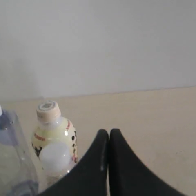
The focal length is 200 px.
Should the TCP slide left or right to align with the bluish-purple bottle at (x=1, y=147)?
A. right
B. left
B
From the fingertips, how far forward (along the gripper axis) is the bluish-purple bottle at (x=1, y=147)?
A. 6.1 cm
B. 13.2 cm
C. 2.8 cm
B
